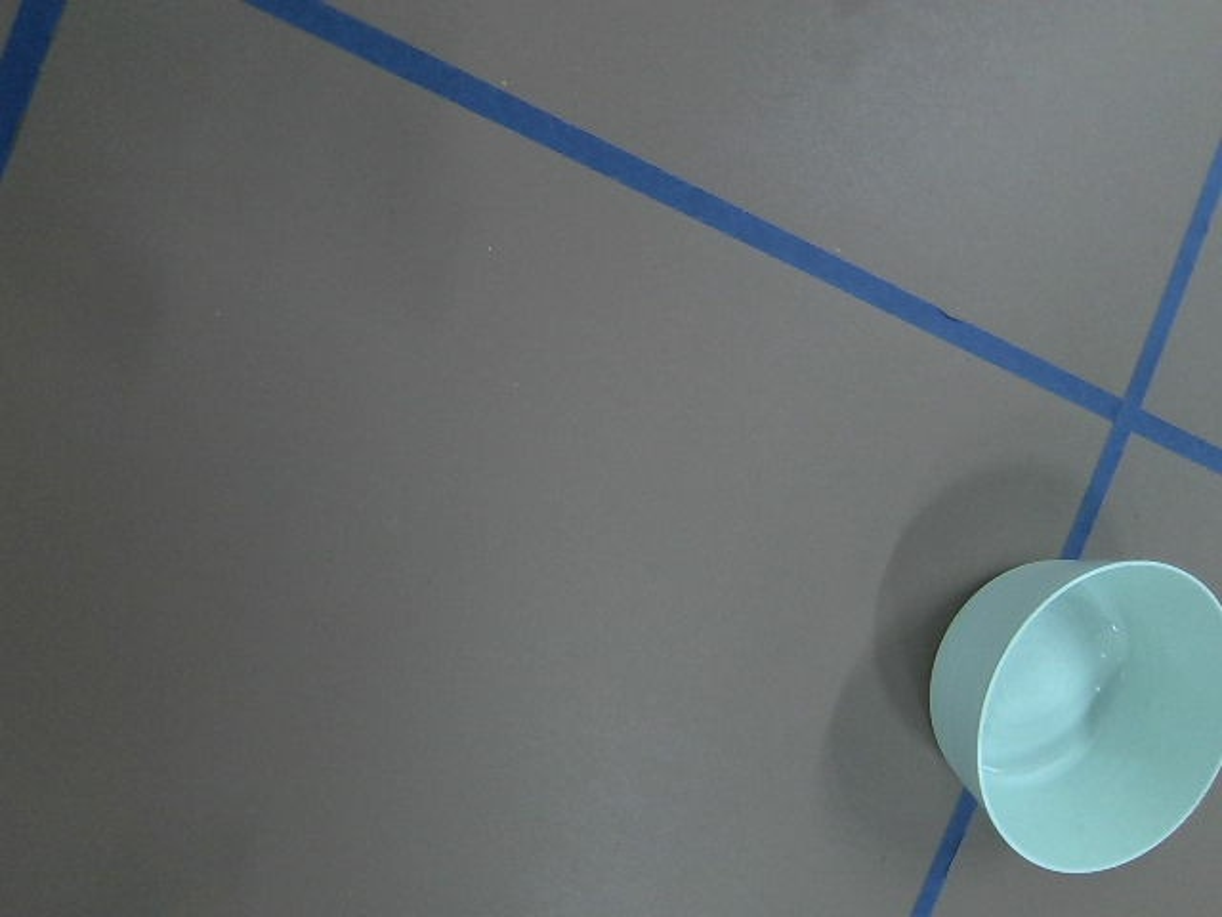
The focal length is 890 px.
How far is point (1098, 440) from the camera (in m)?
0.356
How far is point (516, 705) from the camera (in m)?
0.306
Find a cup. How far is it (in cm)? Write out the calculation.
Position in the image: (1075, 692)
Endpoints: (1075, 562), (1075, 872)
Size in pixels = 872 - 562 = 310 px
Actual size ≈ 11.7 cm
Depth = focal length · actual size / size in pixels = 890 · 11.7 / 310 = 33.6 cm
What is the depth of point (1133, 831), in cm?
33.9
